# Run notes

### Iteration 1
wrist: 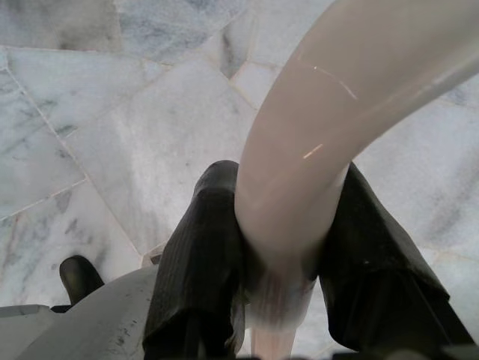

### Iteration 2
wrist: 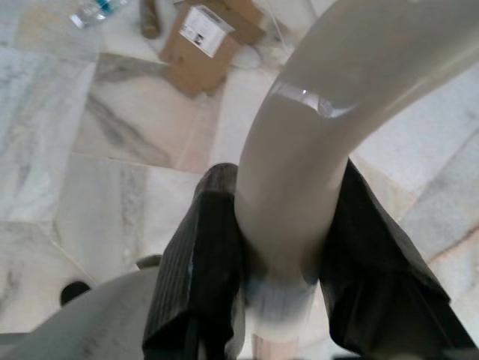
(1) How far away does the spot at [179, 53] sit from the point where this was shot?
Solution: 27.2 inches
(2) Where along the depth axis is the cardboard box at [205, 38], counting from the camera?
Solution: 26.3 inches
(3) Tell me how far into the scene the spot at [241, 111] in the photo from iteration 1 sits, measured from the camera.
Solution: 26.6 inches
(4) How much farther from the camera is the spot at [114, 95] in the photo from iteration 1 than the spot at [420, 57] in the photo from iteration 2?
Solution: 24.7 inches
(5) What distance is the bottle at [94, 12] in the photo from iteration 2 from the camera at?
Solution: 29.7 inches
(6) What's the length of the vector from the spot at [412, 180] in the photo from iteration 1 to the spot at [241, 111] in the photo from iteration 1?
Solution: 16.4 inches
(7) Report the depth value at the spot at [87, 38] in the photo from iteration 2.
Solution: 29.7 inches
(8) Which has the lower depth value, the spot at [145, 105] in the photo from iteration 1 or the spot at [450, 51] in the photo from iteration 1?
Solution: The spot at [450, 51] in the photo from iteration 1
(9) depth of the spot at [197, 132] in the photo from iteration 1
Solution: 26.7 inches
